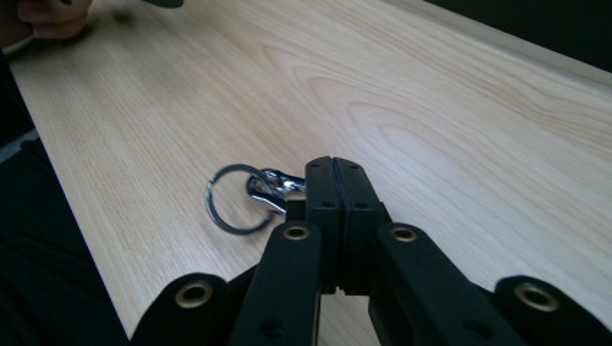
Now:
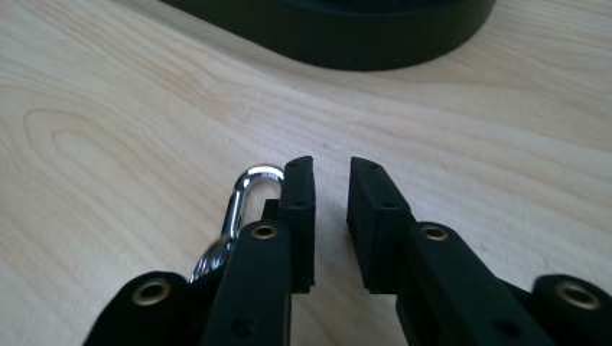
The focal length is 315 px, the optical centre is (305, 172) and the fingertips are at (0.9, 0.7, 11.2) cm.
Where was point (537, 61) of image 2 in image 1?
out of view
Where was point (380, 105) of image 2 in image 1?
out of view
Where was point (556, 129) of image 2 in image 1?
out of view
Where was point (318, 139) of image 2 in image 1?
out of view
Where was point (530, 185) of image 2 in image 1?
out of view
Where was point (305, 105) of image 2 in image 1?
out of view
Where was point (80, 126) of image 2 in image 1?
[405, 123]
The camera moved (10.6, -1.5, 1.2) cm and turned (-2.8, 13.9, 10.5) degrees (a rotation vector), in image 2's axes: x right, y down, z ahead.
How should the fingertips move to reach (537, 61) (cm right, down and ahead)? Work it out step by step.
In image 1: out of view, so can't triangulate
Estimated depth: about 14.6 cm
Right of the camera: about 10.9 cm
Down from the camera: about -5.2 cm
Offset = (right, down, depth) - fingertips = (10.9, -5.2, 14.6) - (0.9, 0.7, 11.2) = (10.0, -5.9, 3.4) cm
Would closing now pinch that exact spot? no
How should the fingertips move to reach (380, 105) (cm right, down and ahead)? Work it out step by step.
In image 1: out of view, so can't triangulate
Estimated depth: about 13.8 cm
Right of the camera = (x - centre x) * depth / focal length = (380 - 305) * 13.8 / 315 = 3.3 cm
Down from the camera = (y - centre y) * depth / focal length = (105 - 172) * 13.8 / 315 = -2.9 cm
Offset = (right, down, depth) - fingertips = (3.3, -2.9, 13.8) - (0.9, 0.7, 11.2) = (2.4, -3.6, 2.6) cm
Would closing now pinch that exact spot? no
